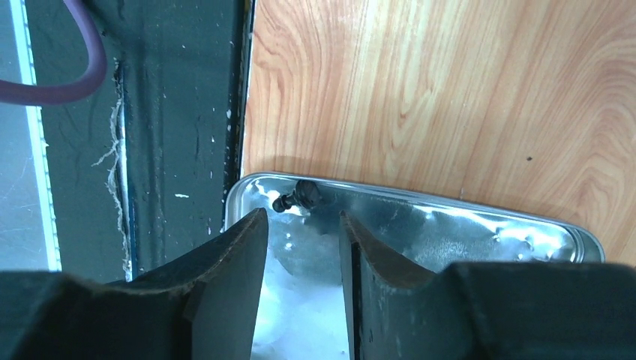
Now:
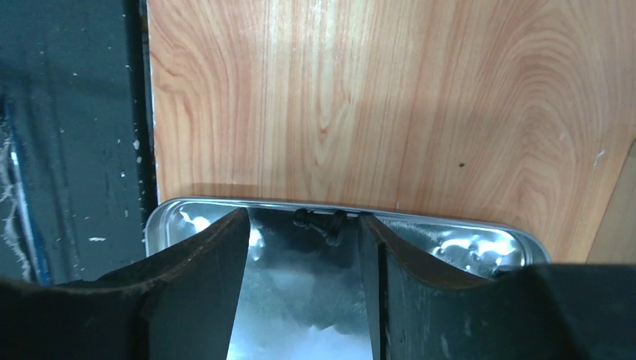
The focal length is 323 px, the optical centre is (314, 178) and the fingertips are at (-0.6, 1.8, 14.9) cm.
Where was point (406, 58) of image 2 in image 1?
[491, 55]
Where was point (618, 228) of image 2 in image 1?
out of view
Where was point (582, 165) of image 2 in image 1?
out of view
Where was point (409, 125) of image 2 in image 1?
[484, 117]
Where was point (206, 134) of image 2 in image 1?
[294, 110]
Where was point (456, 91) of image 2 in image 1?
[534, 89]
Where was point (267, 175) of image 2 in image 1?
[345, 152]
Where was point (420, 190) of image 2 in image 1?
[485, 179]
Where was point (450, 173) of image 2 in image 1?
[517, 166]
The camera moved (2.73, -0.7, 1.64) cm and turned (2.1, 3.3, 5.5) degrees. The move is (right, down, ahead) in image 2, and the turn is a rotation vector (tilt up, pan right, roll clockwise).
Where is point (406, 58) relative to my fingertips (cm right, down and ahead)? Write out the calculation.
Match in image 1: (491, 55)
Lens distortion: small
Without the rotation = (491, 55) rotated by (-2.1, -3.3, -5.5) degrees = (454, 57)
Disparity in x = 454 - 406 = 48 px
Pixels from centre = 454 - 314 = 140 px
Depth = (focal length · move right - pixels from centre · move ahead) / disparity = (323 · 2.73 - 140 · 1.64) / 48 = (881.79 - 229.6) / 48 = 652.19 / 48 = 13.6 cm
Right of the camera = (x - centre x) · depth / focal length = (406 - 314) · 13.6 / 323 = 3.9 cm
Down from the camera = (y - centre y) · depth / focal length = (58 - 178) · 13.6 / 323 = -5.1 cm
From the fingertips = (right, down, depth) - fingertips = (3.9, -5.1, 13.6) - (-0.6, 1.8, 14.9) = (4.5, -6.9, -1.3) cm
Between the fingers? no
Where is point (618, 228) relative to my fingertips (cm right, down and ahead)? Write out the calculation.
Match in image 1: out of view, so can't triangulate
Depth by eye ≈ 13.4 cm
Right of the camera = (x - centre x) · depth / focal length = (618 - 314) · 13.4 / 323 = 12.6 cm
Down from the camera = (y - centre y) · depth / focal length = (228 - 178) · 13.4 / 323 = 2.1 cm
From the fingertips = (right, down, depth) - fingertips = (12.6, 2.1, 13.4) - (-0.6, 1.8, 14.9) = (13.2, 0.3, -1.5) cm
Between the fingers? no
